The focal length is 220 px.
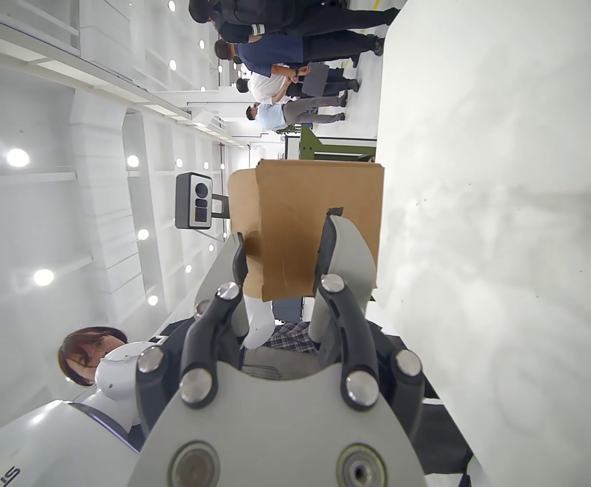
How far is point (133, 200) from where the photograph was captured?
4.38 m

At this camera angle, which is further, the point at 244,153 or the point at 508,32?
the point at 244,153

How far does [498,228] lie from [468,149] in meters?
0.10

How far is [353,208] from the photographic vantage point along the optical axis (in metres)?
0.13

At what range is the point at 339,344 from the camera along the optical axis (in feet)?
0.23

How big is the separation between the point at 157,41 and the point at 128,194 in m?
3.15

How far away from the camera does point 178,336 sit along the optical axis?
7.7 cm

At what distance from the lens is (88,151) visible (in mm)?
3421

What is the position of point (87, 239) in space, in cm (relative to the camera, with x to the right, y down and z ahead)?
(-345.5, 16.0, 352.9)

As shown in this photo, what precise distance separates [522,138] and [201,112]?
223.23 inches

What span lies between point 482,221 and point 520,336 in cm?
11.2

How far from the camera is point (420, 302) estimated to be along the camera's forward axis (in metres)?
0.33

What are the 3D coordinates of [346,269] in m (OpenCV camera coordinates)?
(0.023, 0.016, 0.093)

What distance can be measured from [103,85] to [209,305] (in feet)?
16.49

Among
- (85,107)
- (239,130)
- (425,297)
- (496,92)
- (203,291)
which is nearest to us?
(203,291)

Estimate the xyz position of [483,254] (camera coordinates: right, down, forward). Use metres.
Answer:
(0.199, 0.026, 0.217)

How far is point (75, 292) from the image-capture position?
10.390 ft

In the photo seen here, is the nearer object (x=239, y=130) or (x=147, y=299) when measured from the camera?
(x=147, y=299)

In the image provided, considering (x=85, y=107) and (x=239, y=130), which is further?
(x=239, y=130)

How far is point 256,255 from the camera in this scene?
12.7 centimetres

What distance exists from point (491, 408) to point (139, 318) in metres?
5.10

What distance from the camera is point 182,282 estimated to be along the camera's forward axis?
5057 mm

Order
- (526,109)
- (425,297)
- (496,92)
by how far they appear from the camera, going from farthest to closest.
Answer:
(425,297) → (496,92) → (526,109)
